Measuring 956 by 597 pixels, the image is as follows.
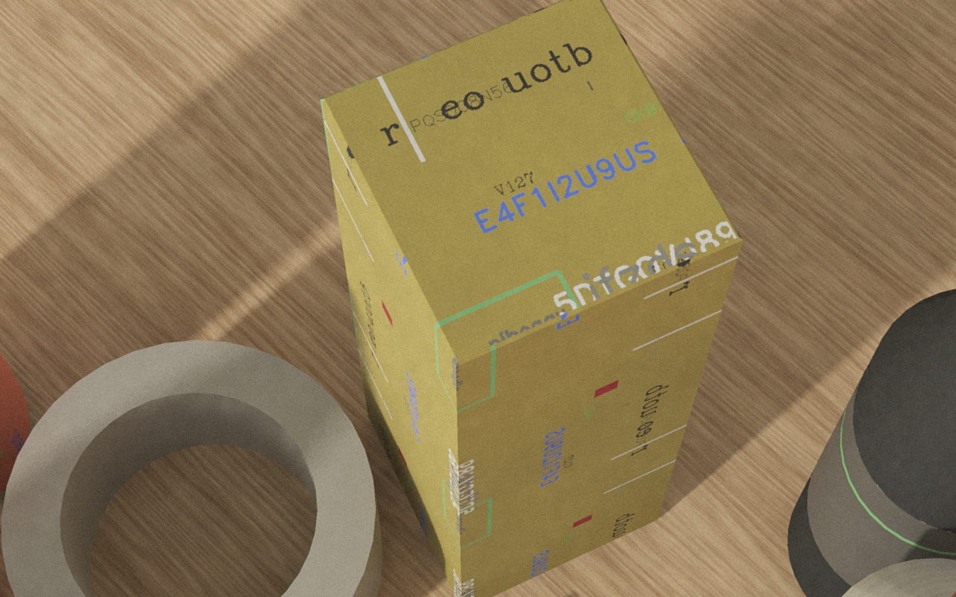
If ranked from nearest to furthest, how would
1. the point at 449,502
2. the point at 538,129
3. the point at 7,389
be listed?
1. the point at 538,129
2. the point at 449,502
3. the point at 7,389

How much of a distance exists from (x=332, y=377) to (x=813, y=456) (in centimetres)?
16.0

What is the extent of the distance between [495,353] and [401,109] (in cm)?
6.2

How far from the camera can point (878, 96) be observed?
0.67m

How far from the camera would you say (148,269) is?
0.65m

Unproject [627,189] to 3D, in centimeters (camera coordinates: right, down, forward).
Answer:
(3.3, -2.4, 42.0)

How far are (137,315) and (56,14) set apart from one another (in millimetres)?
124

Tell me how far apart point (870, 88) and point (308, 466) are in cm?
25.0

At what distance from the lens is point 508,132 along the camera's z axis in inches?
16.75

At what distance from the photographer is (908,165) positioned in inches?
26.05

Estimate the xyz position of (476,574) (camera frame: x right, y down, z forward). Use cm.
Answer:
(-0.1, 8.3, 56.6)

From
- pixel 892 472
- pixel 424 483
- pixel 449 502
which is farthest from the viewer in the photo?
pixel 424 483

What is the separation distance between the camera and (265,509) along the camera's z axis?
0.61 meters

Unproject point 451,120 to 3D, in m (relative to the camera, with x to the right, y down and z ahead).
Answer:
(-0.006, -0.040, 0.427)

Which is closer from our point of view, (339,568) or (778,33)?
(339,568)

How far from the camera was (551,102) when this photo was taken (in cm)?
42.9

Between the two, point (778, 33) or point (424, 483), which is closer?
point (424, 483)

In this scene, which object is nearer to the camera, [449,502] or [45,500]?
[449,502]

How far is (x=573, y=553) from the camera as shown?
0.60 meters

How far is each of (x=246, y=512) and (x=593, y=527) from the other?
114 millimetres

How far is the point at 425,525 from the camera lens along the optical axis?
0.59m

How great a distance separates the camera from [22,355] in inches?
24.91

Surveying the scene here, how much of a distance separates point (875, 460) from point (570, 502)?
0.10 metres
